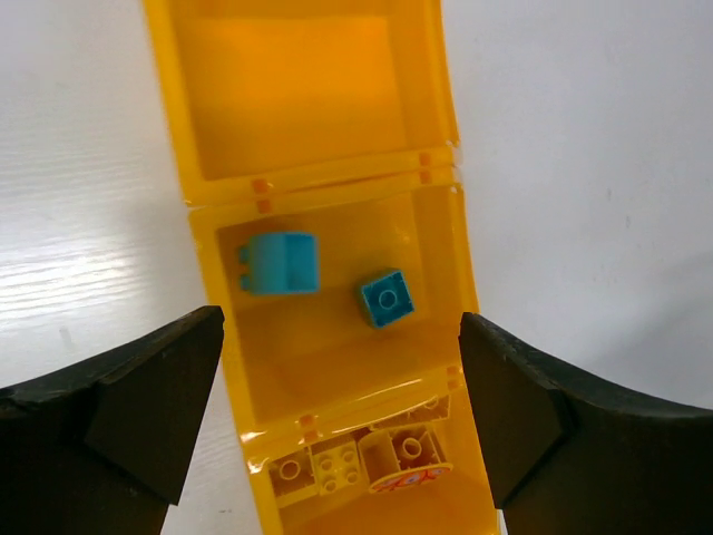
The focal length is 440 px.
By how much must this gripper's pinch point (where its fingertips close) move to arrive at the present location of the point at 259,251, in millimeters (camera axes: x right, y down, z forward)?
(-47, -28, 87)

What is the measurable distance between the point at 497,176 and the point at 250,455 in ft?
0.882

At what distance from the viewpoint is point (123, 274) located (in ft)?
0.841

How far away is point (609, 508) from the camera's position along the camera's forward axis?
0.213 feet

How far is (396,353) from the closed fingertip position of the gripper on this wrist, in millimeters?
140

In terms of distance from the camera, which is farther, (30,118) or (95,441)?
(30,118)

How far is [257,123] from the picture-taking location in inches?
10.75

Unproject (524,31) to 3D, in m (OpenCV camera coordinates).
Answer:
(0.132, -0.189, 0.342)

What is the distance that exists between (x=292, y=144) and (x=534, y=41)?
220 mm

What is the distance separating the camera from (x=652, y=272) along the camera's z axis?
42.8 centimetres

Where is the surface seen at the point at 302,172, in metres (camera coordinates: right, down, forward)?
(-0.026, -0.048, 0.211)

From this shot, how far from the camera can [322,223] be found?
11.63 inches

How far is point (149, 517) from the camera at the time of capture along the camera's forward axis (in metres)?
0.100

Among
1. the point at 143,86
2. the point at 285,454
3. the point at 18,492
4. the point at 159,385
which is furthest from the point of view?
the point at 143,86

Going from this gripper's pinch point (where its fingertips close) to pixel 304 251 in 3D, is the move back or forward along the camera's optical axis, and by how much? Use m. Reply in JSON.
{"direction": "forward", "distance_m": 0.098}

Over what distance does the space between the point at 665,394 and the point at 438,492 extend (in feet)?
0.980

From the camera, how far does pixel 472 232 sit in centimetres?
34.4

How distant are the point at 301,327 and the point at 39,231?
161 mm

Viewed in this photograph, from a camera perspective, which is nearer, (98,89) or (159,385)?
(159,385)

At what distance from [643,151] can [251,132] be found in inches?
14.22

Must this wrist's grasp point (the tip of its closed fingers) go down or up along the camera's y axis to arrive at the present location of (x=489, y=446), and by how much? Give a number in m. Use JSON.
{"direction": "down", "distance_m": 0.029}

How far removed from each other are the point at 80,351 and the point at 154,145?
0.128 meters

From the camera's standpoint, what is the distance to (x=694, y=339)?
0.464 metres

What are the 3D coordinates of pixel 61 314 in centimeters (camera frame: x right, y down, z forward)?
(-16.8, 2.5, 24.7)

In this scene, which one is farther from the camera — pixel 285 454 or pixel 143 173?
pixel 143 173

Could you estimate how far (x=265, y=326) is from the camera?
0.288 meters

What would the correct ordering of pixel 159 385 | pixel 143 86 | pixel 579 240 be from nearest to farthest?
pixel 159 385, pixel 143 86, pixel 579 240
